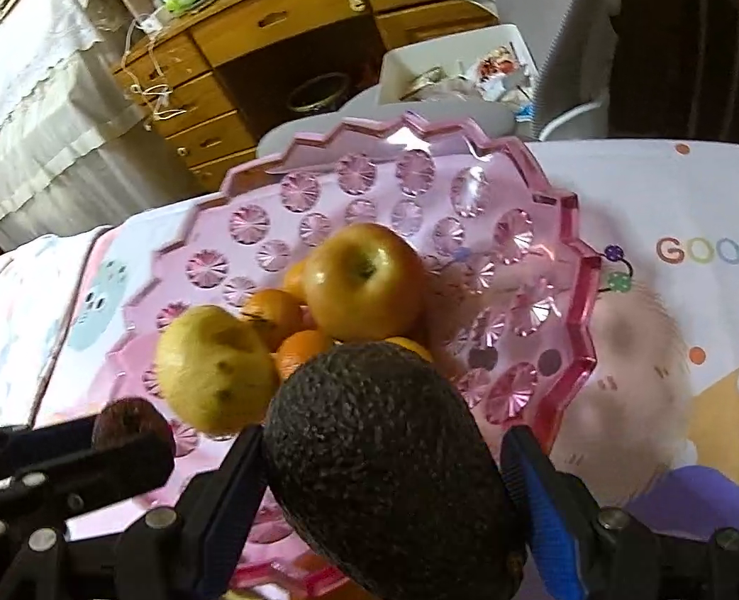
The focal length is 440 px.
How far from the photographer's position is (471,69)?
2.192 feet

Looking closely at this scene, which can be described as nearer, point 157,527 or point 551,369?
point 157,527

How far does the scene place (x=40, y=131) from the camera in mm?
1146

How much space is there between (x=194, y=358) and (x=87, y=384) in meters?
0.241

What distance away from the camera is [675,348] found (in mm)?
188

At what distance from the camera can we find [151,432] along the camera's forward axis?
0.419 feet

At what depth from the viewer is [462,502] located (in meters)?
0.083

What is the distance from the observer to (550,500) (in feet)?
0.250

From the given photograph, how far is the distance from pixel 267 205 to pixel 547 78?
286mm

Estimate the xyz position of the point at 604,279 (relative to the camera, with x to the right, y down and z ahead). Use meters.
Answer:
(0.135, -0.013, 0.225)

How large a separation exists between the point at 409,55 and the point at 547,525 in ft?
2.620

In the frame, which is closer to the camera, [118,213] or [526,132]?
[526,132]

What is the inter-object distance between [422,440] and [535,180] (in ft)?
0.512

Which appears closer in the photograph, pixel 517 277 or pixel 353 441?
pixel 353 441

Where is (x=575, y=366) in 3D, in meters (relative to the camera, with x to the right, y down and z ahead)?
(0.072, 0.023, 0.138)

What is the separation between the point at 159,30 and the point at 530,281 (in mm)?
1377

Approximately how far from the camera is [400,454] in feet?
0.283

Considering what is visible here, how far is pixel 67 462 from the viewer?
9.8 centimetres

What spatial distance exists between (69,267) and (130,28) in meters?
0.978

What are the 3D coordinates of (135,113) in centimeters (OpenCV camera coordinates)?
(-81.9, -65.3, 125.4)

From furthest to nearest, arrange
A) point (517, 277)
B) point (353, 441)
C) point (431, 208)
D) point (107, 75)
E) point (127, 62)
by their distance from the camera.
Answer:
1. point (107, 75)
2. point (127, 62)
3. point (431, 208)
4. point (517, 277)
5. point (353, 441)

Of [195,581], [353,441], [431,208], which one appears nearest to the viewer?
[195,581]

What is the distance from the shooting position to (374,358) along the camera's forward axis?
104mm
